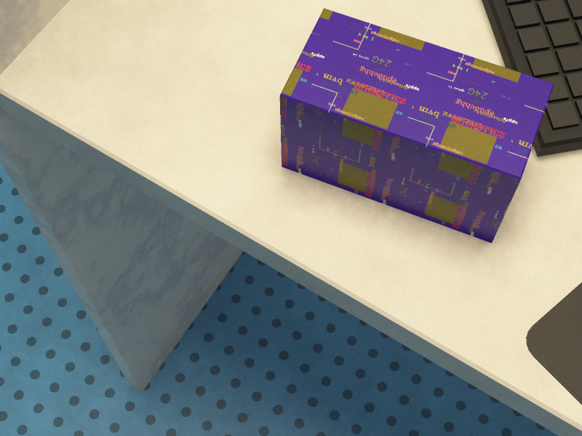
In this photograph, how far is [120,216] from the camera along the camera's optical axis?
33.83 inches

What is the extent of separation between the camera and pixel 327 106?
48.4 centimetres

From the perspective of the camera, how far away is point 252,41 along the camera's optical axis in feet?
1.963

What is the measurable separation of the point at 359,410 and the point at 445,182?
0.736 meters

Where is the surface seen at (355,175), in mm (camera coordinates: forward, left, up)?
(529, -37, 24)

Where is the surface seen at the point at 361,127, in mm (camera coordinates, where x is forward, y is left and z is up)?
(483, -37, 47)

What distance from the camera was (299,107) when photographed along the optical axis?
0.490 meters

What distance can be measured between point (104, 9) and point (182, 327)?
662mm

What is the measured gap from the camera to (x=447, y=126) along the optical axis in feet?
1.568

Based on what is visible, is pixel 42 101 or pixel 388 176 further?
pixel 42 101

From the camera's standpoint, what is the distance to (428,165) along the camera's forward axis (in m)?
0.488

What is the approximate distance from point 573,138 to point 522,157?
3.74 inches

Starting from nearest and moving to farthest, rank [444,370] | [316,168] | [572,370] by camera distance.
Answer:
[572,370] → [316,168] → [444,370]

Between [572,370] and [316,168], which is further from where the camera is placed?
[316,168]

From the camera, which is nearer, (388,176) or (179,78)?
(388,176)

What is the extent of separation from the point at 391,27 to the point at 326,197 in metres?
0.132

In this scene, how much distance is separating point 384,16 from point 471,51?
0.062 meters

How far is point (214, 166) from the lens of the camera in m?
0.558

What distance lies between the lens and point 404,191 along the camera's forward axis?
1.713ft

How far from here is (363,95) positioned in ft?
1.596

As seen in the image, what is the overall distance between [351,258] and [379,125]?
8.9cm

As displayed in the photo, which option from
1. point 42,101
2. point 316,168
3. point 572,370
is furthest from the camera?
point 42,101

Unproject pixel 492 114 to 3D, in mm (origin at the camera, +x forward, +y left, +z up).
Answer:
(481, -104, 54)
